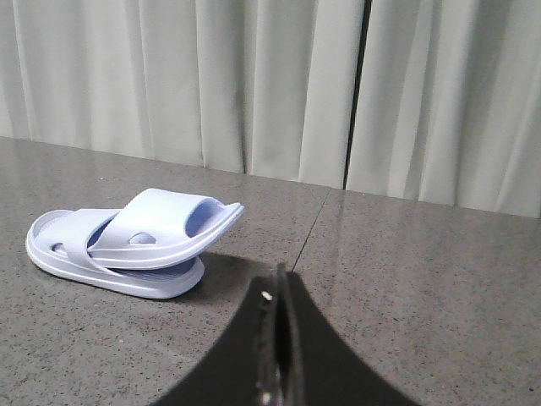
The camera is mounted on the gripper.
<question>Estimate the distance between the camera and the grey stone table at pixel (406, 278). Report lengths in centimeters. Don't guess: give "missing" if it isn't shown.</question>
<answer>about 51.2 cm</answer>
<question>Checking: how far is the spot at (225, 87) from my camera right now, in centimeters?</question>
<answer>about 78.0 cm</answer>
